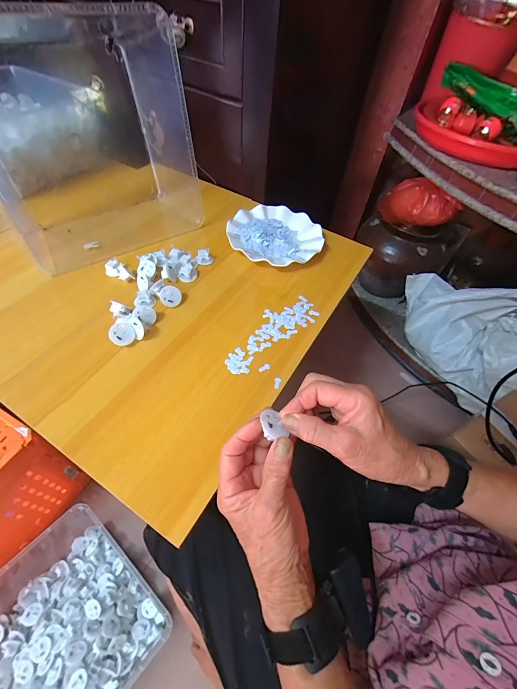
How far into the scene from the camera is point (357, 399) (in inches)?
10.58

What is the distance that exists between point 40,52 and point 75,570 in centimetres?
111.5

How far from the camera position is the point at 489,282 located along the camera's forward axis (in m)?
1.159

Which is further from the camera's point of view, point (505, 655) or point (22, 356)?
point (22, 356)

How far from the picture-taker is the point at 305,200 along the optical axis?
1.169m

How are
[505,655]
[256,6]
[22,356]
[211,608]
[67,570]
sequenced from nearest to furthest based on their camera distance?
1. [505,655]
2. [211,608]
3. [22,356]
4. [256,6]
5. [67,570]

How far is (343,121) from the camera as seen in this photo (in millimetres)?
929

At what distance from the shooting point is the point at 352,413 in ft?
0.886

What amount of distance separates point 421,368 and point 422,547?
0.779 m

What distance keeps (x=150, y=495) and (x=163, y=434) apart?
0.223ft

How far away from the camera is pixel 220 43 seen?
1.759 feet

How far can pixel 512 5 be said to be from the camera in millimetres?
747

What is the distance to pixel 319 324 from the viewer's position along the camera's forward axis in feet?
1.599

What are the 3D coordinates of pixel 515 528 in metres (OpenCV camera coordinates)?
(0.246, 0.176, 0.291)

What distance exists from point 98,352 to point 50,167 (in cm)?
49.0

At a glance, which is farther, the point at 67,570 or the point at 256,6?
the point at 67,570

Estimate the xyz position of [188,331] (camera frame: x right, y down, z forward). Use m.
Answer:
(-0.106, -0.020, 0.457)

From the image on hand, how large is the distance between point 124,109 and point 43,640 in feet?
3.195

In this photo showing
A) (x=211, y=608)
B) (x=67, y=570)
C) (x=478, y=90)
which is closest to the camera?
(x=211, y=608)

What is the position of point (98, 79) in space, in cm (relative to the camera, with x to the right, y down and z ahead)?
(-27.6, -45.9, 52.4)

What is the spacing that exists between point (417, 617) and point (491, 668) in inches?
2.91

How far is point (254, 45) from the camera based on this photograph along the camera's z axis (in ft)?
1.654

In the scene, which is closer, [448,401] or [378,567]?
[378,567]
